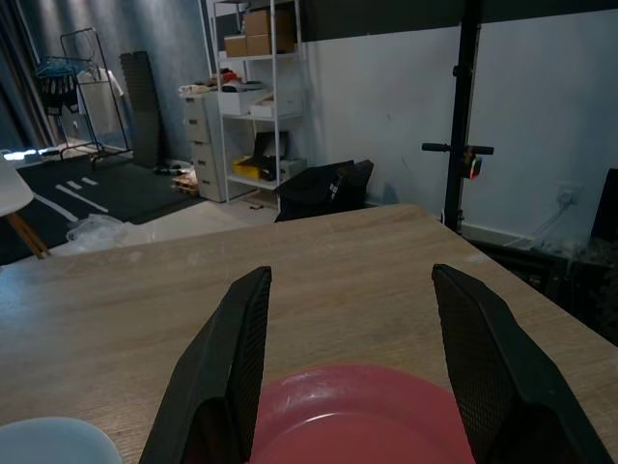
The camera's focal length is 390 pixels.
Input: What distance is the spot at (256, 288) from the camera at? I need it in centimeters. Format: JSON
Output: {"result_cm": 9.1}
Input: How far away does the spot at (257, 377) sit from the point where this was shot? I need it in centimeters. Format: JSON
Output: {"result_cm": 8.6}
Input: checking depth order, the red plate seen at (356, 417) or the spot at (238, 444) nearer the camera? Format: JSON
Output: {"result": "spot at (238, 444)"}
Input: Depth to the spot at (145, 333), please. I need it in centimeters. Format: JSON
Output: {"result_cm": 42.4}
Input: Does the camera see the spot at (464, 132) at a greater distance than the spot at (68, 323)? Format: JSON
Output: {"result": true}
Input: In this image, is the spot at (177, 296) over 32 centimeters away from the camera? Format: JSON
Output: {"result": true}
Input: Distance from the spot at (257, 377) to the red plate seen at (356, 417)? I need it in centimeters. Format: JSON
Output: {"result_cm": 24.9}
